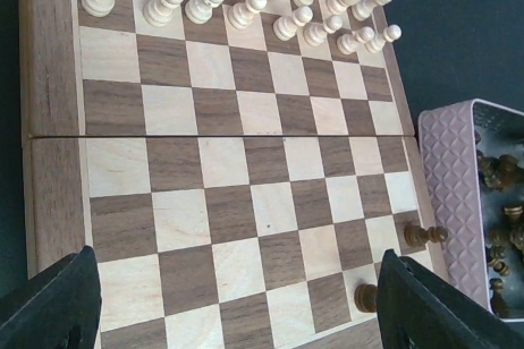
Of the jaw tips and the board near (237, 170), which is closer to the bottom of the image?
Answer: The jaw tips.
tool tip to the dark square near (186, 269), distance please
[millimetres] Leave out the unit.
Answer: 135
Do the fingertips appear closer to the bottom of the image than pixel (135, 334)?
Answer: No.
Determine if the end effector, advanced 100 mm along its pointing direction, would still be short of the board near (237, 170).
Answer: Yes.
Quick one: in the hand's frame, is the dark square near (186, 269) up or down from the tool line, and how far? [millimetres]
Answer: 90 down
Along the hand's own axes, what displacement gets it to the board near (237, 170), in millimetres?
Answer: 3 left, 62 down, 147 forward
